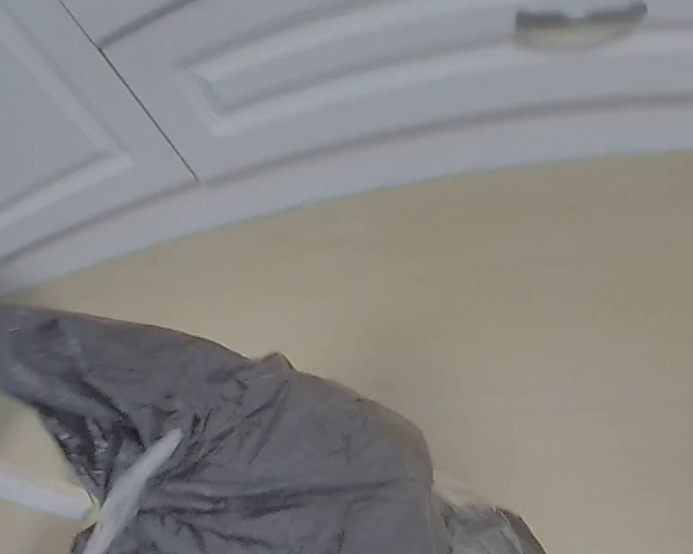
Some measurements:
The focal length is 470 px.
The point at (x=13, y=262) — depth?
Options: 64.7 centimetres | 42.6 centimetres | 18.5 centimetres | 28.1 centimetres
64.7 centimetres
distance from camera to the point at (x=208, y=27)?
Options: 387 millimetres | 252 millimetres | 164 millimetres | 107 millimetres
387 millimetres
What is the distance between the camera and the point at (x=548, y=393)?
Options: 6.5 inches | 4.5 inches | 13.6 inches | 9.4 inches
13.6 inches
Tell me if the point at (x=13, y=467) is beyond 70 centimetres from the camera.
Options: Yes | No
No
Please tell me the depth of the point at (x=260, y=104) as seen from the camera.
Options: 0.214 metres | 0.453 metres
0.453 metres
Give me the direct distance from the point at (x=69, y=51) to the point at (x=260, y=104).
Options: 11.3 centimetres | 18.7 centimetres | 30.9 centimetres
18.7 centimetres
